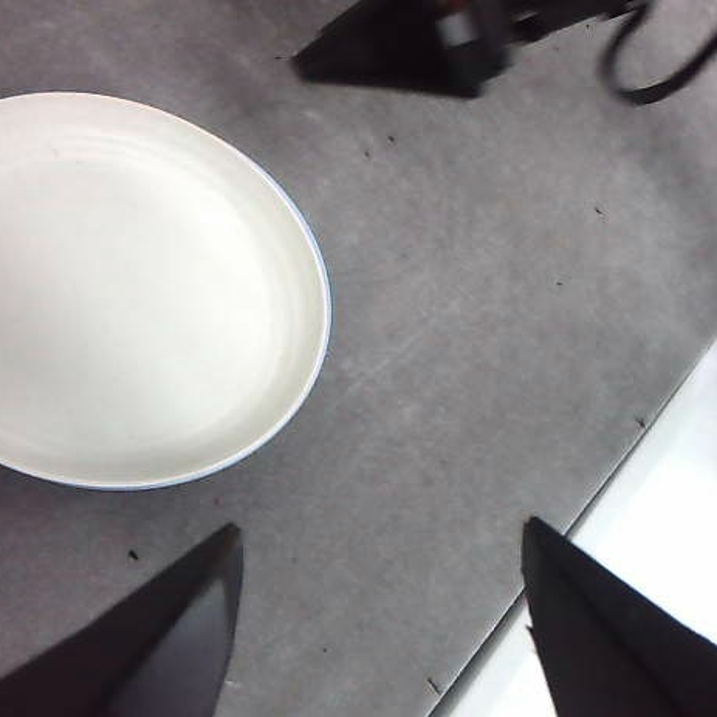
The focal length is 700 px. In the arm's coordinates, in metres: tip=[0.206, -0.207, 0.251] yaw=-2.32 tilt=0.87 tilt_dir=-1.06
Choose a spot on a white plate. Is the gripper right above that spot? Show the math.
White plate: pixel (106, 313)
Spot straight below the gripper: (216, 651)
Error right in the image ~ -0.070 m
Error up in the image ~ 0.147 m
Image right, in the arm's axes = (cos(yaw), sin(yaw)) = (cos(-2.32), sin(-2.32)) = (-0.681, -0.732)
Image up, in the arm's axes = (-sin(yaw), cos(yaw)) = (0.732, -0.681)
Move = error right * image right + error up * image up = -0.070 * (-0.681, -0.732) + 0.147 * (0.732, -0.681) = (0.155, -0.049) m
Goal = tip + move = (0.206, -0.207) + (0.155, -0.049) = (0.361, -0.256) m
Length of the move = sqrt(0.155**2 + (-0.049)**2) = 0.163 m
Lined up (within 0.02 m)? 0.163 >= 0.02, so no
